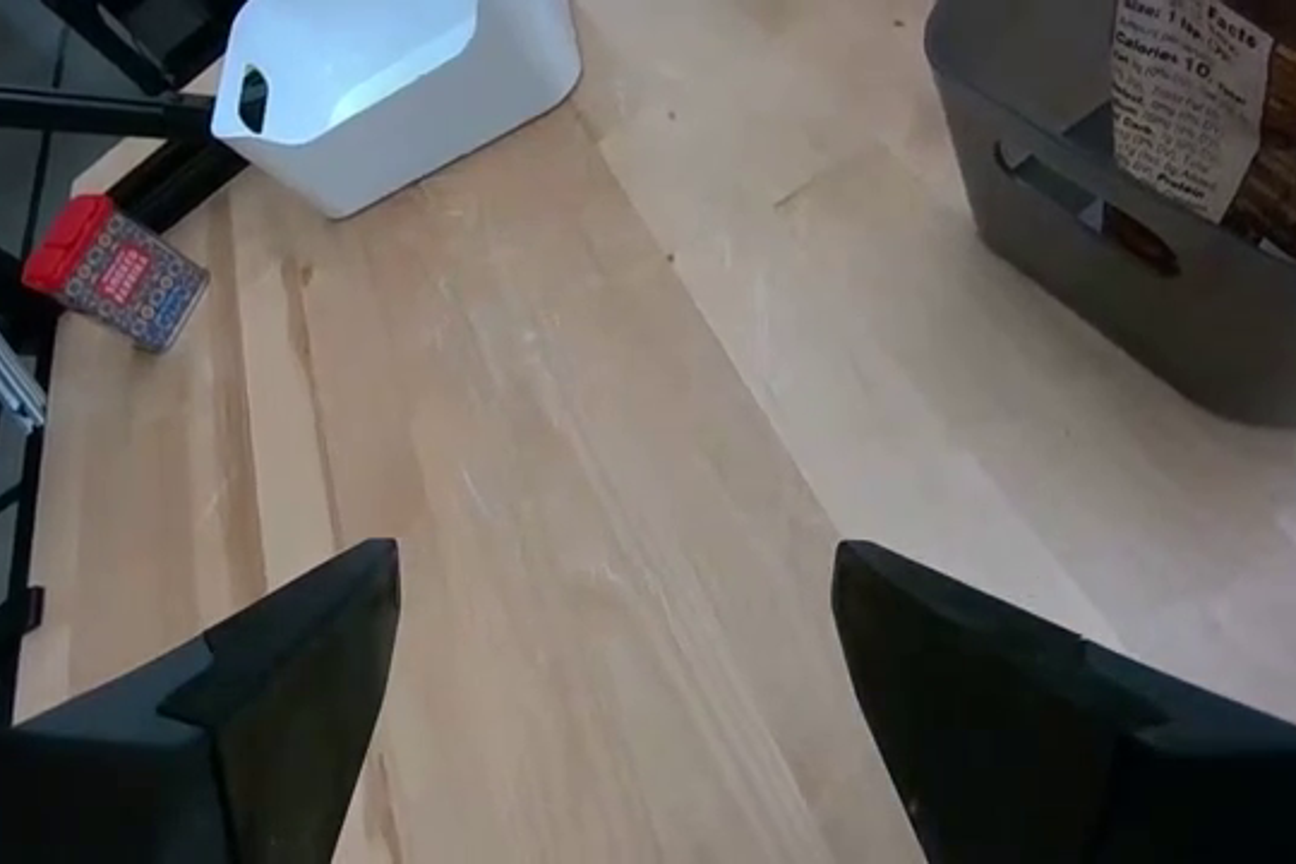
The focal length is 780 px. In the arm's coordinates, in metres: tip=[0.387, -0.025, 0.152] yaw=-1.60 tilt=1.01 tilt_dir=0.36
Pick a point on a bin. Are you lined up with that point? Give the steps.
Bin: at (1117, 229)
Where the gripper would land if it went straight down: (855, 736)
Offset right in the picture ≈ 0.096 m
Offset up in the picture ≈ 0.104 m
Picture right, in the arm's axes = (cos(yaw), sin(yaw)) = (cos(-1.60), sin(-1.60)) = (-0.029, -1.000)
Picture up, in the arm's axes = (-sin(yaw), cos(yaw)) = (1.000, -0.029)
Move = offset right × picture right + offset up × picture up = 0.096 × (-0.029, -1.000) + 0.104 × (1.000, -0.029) = (0.101, -0.099) m
Goal = tip + move = (0.387, -0.025) + (0.101, -0.099) = (0.488, -0.124) m
Distance to move = √(0.101² + (-0.099)²) = 0.141 m
Lined up (within 0.02 m)? 0.141 ≥ 0.02, so no
